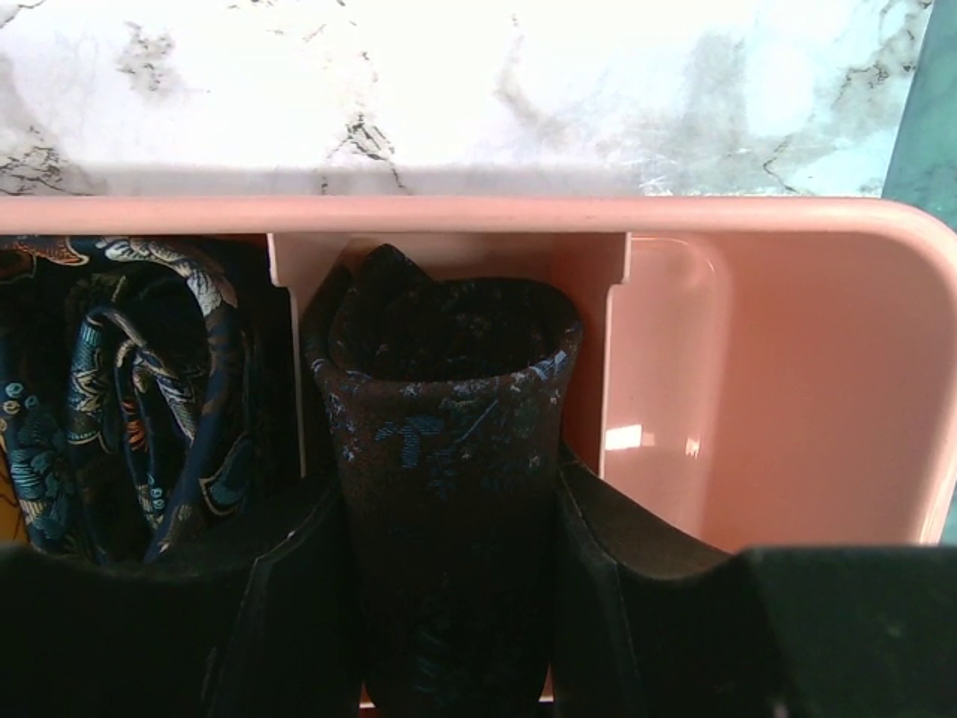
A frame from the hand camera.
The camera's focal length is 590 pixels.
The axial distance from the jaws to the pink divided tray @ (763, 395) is 1.7 cm.
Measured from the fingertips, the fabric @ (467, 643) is 5.8 cm away.
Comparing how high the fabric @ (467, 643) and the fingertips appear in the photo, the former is lower.
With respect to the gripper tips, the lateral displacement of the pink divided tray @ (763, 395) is 8.5 cm right.
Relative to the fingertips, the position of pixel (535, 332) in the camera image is higher.
